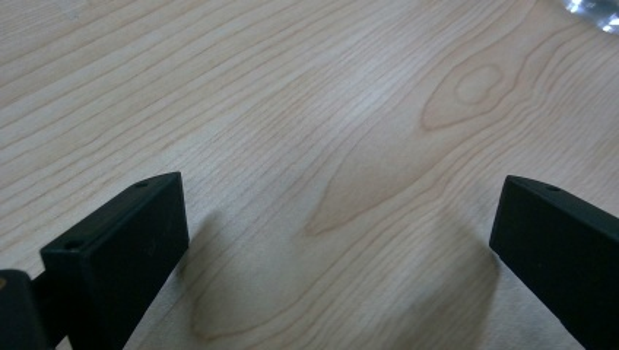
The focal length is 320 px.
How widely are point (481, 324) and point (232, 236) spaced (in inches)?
3.00

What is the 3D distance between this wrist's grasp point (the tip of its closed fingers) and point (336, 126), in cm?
2.4

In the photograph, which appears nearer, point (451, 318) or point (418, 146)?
point (451, 318)

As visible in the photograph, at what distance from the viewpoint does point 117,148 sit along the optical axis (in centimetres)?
11.1

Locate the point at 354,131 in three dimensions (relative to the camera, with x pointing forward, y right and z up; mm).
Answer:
(114, 17, 15)

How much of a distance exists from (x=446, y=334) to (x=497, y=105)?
0.084 meters

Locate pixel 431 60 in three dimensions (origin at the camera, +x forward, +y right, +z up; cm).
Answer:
(12.8, 5.0, 4.6)

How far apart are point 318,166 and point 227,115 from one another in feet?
0.130

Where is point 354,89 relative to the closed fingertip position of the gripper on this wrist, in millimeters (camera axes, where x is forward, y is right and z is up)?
(10, 7, 39)

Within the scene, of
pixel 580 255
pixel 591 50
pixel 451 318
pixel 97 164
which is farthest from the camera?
pixel 591 50

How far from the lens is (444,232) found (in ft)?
0.325

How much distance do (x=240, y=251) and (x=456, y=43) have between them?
0.120 meters

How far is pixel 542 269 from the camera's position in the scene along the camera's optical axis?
7.1 centimetres

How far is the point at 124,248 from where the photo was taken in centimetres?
6.3

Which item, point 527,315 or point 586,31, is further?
point 586,31

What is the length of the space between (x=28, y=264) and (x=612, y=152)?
0.196 metres

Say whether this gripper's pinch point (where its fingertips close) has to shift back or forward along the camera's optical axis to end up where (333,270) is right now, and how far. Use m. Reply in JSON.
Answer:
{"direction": "back", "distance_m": 0.018}

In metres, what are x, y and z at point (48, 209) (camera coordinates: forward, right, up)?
(0.102, -0.084, -0.011)

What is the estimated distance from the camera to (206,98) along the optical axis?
120 millimetres

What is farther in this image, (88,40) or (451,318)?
(88,40)

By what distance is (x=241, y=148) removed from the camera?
0.111m

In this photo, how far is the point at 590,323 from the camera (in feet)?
0.201

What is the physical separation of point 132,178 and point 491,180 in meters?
0.122

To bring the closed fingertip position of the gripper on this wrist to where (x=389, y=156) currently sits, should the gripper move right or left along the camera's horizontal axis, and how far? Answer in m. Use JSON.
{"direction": "right", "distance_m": 0.017}

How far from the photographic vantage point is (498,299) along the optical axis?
0.091 m

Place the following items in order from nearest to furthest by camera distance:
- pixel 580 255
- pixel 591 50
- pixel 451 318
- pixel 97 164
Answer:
pixel 580 255, pixel 451 318, pixel 97 164, pixel 591 50

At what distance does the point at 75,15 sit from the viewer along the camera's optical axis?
139 mm
